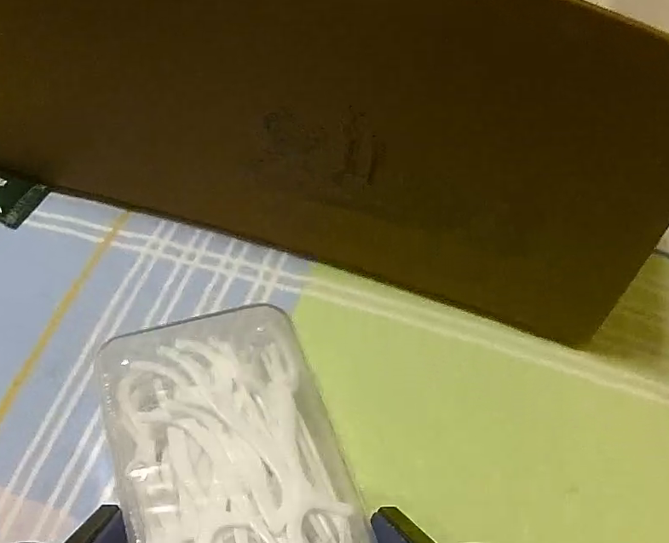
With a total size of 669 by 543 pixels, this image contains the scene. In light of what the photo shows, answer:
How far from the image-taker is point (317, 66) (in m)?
0.163

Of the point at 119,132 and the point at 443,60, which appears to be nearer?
the point at 443,60

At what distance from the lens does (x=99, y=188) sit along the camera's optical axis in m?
0.231

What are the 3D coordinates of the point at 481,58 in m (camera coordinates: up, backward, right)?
(0.052, -0.147, 0.036)

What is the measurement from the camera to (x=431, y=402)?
0.637ft

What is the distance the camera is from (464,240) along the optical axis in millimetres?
195

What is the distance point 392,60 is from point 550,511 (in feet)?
0.439

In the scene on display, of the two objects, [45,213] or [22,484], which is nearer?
[22,484]

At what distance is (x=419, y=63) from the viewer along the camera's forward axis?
15.3 centimetres

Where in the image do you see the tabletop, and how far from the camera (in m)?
[547, 443], 0.189 m

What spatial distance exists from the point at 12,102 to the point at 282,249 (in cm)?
11.3

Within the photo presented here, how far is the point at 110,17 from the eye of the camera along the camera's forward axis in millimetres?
167

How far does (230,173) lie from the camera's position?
0.672 feet

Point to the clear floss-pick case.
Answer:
[238, 476]

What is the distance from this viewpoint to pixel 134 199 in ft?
0.754

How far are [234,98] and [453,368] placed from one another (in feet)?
0.353

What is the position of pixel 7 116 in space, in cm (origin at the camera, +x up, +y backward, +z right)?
(6.2, -21.3, -11.9)

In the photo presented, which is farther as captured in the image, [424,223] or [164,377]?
[424,223]

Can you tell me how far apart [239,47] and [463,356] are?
4.66 inches
